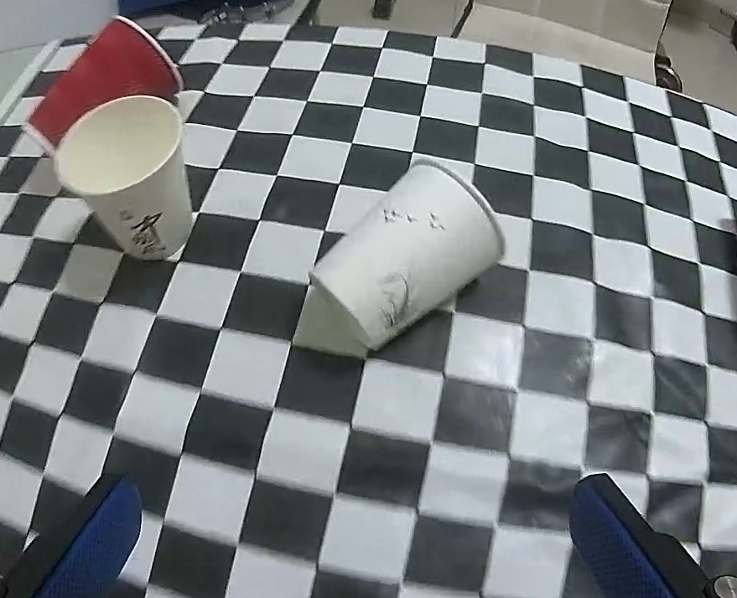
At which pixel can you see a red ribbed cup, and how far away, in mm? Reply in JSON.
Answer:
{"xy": [106, 84], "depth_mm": 320}

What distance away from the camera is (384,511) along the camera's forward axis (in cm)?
25.3

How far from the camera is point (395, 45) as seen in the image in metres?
0.415

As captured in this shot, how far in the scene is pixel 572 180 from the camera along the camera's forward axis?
0.348 m

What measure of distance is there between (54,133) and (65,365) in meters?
0.168

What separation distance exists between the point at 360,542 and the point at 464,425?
0.084m

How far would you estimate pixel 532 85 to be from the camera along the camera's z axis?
39.4 centimetres

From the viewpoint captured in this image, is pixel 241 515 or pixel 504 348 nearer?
pixel 241 515

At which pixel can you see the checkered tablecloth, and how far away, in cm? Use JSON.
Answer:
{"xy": [442, 447], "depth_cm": 26.8}

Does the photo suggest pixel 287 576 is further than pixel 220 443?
No

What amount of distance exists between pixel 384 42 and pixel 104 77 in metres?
0.236

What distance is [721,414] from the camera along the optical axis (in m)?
0.271

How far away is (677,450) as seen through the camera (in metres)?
0.263

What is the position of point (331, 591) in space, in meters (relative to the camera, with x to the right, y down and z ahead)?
(-0.018, 0.149, 0.234)

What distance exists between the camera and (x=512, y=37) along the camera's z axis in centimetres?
88.9

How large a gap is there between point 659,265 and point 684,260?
0.083ft

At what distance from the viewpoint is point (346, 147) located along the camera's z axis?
0.360 metres

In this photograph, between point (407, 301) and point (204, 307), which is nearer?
point (407, 301)

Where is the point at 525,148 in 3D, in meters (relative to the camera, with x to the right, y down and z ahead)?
(0.116, -0.112, 0.361)

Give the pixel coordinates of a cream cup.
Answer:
(131, 175)
